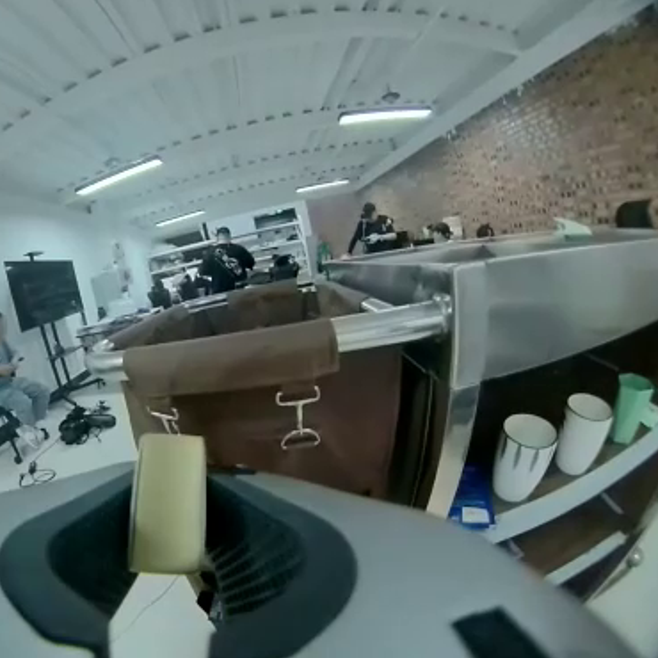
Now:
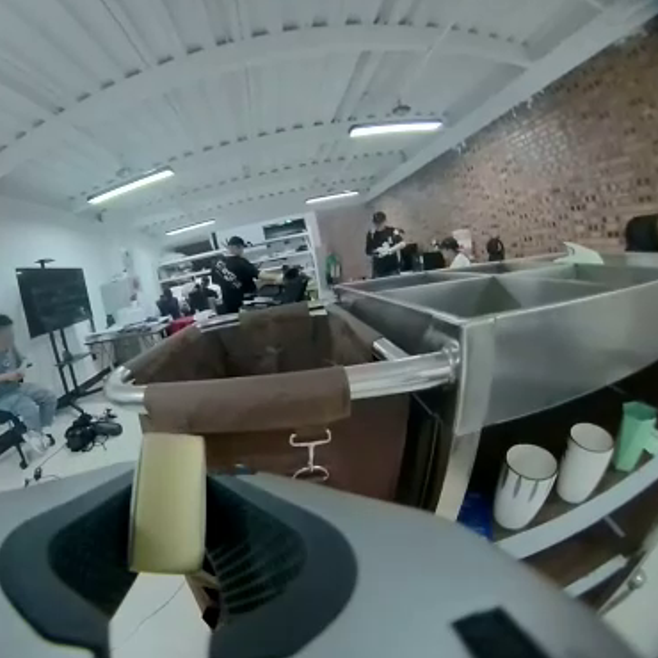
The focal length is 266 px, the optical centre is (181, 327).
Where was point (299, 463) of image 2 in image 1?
[288, 427]
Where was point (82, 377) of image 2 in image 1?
[75, 371]
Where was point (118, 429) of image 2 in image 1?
[112, 421]
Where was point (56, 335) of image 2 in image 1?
[46, 328]
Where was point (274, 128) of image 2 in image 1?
[264, 116]
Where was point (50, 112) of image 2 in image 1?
[36, 103]
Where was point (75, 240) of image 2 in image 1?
[64, 233]
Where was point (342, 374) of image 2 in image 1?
[328, 325]
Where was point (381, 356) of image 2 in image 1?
[369, 312]
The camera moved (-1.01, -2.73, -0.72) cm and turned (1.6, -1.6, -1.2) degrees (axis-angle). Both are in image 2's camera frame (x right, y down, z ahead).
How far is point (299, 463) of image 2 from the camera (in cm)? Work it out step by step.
Same point in image 1: (288, 427)
Lens distortion: too large to triangulate
Depth by eye: about 20.7 cm
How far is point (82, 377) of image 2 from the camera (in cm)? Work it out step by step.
Same point in image 1: (75, 371)
Lens distortion: small
Corrected for the turn = (75, 371) rotated by (-1.6, 1.6, 1.2) degrees = (82, 376)
Disparity in y = 376 - 377 = -1 px, too small to triangulate
Depth by eye: about 368.2 cm
